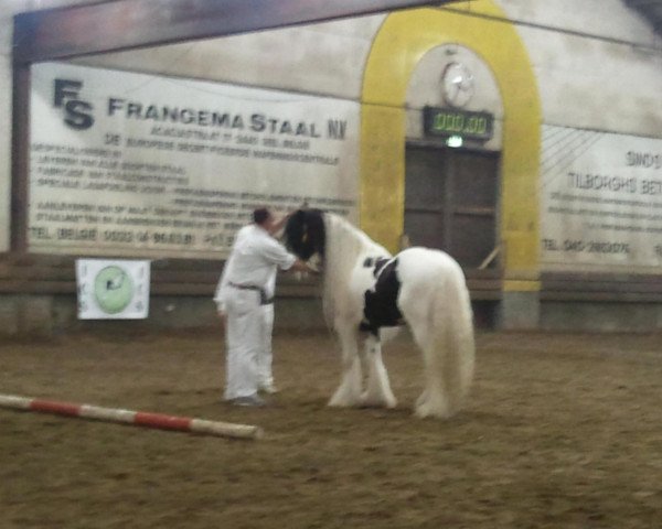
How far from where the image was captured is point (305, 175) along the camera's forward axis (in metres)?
20.3

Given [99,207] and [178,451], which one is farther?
[99,207]

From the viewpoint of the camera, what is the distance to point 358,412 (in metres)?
9.89

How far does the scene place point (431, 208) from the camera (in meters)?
22.3

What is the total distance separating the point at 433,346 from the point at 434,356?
0.08 meters

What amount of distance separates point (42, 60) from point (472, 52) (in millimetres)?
8695

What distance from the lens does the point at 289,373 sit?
13625 mm

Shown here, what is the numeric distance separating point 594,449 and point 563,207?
16176 millimetres

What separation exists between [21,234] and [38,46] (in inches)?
106

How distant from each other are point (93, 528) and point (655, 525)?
2616 mm

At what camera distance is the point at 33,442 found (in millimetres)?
8023

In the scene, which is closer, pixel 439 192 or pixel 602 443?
pixel 602 443

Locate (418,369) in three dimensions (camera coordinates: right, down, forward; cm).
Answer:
(103, 124, 1430)

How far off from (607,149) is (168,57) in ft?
32.8

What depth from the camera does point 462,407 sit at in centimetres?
1029

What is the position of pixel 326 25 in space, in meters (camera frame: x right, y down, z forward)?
(-0.08, -4.04, 20.56)

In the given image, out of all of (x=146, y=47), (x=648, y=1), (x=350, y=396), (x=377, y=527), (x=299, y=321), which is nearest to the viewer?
(x=377, y=527)

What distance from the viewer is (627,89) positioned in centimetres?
2502

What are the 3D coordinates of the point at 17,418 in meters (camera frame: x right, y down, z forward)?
(-2.36, 1.16, 9.15)

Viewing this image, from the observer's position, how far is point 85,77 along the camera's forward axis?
1806 cm

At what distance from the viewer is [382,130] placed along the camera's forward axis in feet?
69.8

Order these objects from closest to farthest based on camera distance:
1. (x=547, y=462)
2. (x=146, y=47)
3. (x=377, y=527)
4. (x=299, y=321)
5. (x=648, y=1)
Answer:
(x=377, y=527) → (x=547, y=462) → (x=146, y=47) → (x=299, y=321) → (x=648, y=1)

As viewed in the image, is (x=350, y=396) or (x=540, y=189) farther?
(x=540, y=189)
